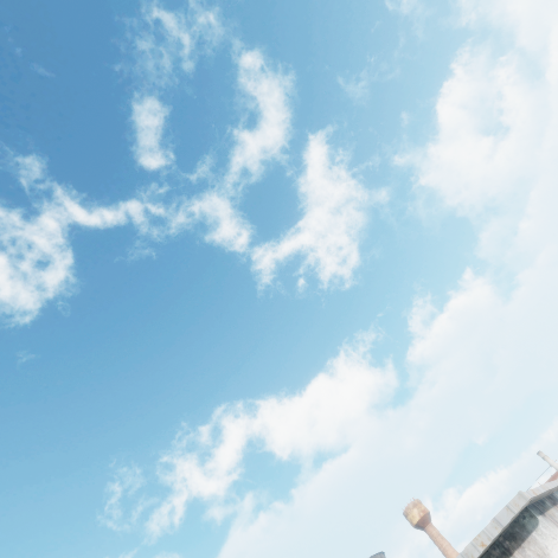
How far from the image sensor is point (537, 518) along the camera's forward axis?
10.9 metres

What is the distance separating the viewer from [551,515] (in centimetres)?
1169

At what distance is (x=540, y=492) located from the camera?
11.8 meters

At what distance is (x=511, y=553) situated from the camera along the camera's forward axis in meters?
11.1
